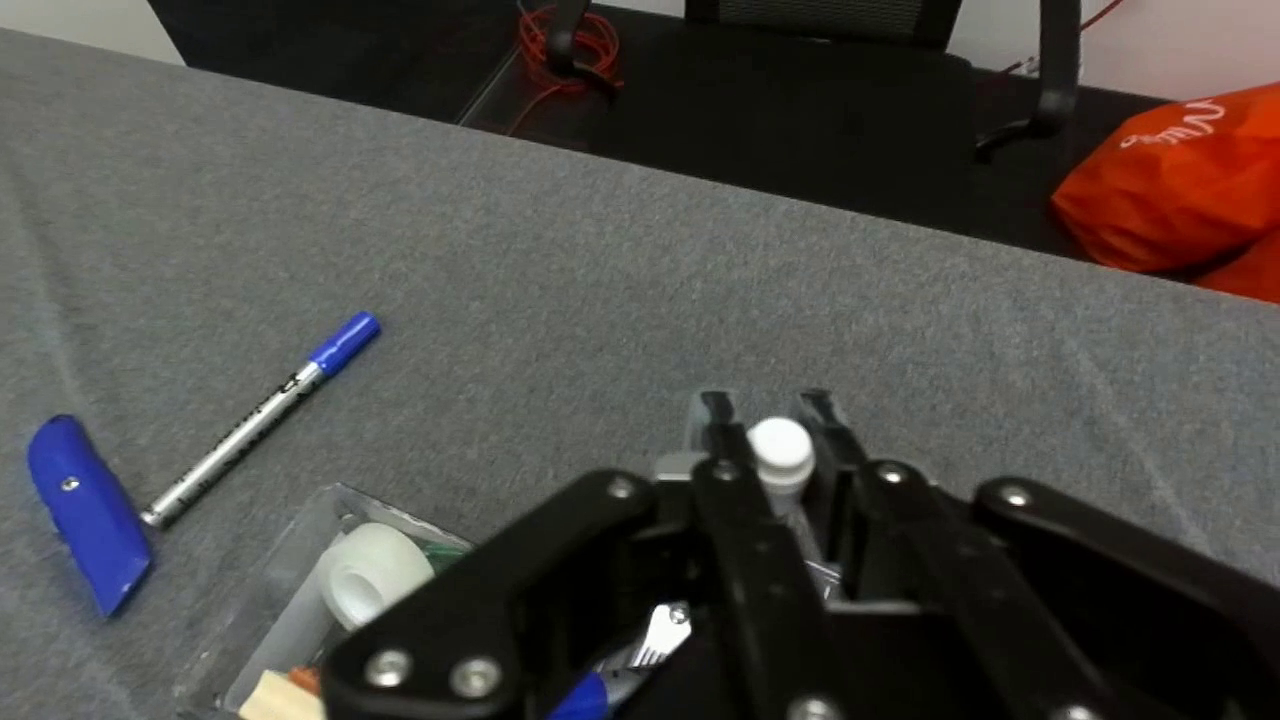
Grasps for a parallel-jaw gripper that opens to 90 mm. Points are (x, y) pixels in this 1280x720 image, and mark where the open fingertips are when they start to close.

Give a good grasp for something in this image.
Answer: [[262, 387], [298, 437]]

